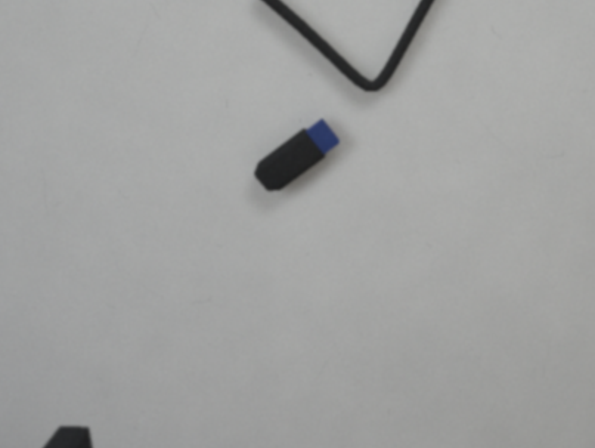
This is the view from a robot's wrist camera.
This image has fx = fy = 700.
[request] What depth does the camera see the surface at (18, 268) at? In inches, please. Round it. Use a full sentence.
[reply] Seen from the camera, the surface at (18, 268) lies at a depth of 18 inches.
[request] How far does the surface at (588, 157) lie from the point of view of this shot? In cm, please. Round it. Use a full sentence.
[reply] The camera is separated from the surface at (588, 157) by 40 centimetres.
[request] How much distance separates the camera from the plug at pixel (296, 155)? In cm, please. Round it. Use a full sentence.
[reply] The camera sees the plug at pixel (296, 155) at a depth of 40 centimetres.
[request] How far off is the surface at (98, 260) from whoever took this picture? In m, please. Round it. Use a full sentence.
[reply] The distance from the camera to the surface at (98, 260) is 0.45 metres.
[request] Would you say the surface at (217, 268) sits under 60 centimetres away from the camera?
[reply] yes
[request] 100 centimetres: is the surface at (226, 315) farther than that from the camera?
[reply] no
